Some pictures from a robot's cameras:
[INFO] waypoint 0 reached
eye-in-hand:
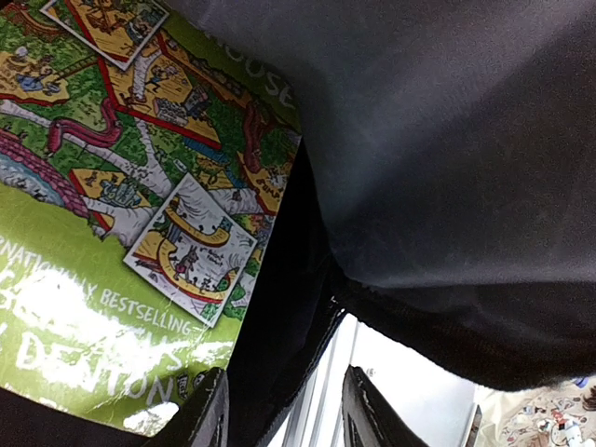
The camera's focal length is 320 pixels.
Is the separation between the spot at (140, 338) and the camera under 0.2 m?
yes
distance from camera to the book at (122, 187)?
roughly 0.081 m
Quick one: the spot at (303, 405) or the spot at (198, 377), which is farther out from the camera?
the spot at (303, 405)
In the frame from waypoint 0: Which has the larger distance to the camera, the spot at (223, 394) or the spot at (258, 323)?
the spot at (258, 323)
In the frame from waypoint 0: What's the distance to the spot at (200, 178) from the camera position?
roughly 0.103 m
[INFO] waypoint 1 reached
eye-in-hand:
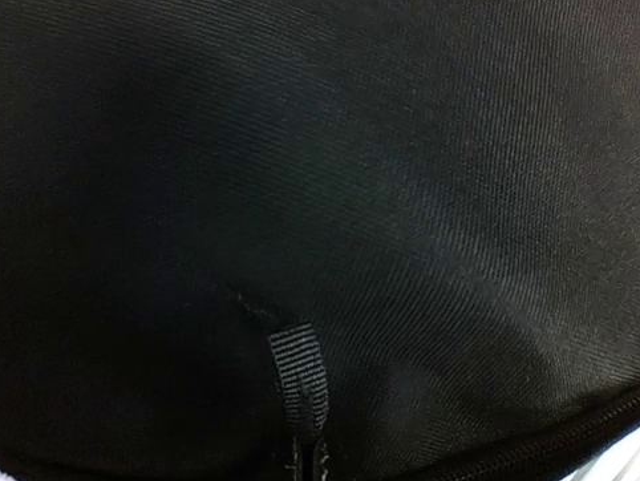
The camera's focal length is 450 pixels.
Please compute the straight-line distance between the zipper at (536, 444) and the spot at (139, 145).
roughly 0.125 m
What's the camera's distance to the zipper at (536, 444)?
roughly 0.106 m
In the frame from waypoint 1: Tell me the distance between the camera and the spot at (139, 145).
roughly 0.091 m
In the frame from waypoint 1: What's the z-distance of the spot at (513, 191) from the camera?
roughly 0.103 m
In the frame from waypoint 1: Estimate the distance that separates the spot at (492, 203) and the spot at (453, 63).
roughly 0.034 m
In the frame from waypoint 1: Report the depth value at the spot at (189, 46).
roughly 0.089 m
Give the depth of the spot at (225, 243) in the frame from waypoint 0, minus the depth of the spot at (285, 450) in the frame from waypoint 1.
0.022 m
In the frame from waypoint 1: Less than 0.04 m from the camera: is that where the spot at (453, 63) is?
no
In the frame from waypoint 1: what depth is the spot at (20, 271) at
roughly 0.092 m
